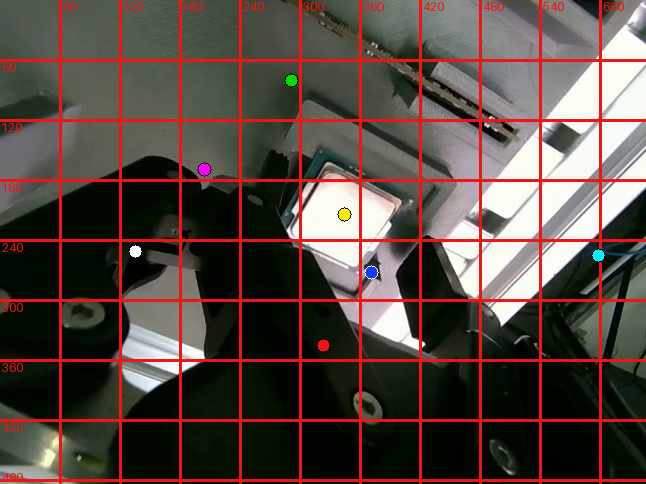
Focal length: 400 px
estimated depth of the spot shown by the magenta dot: 0.147 metres
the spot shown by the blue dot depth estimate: 0.158 metres
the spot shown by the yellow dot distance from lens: 0.140 metres
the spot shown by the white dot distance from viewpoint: 0.097 metres
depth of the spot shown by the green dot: 0.129 metres
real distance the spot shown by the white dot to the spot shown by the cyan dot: 1.317 metres
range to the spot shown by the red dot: 0.073 metres
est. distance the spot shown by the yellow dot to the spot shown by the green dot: 0.048 metres
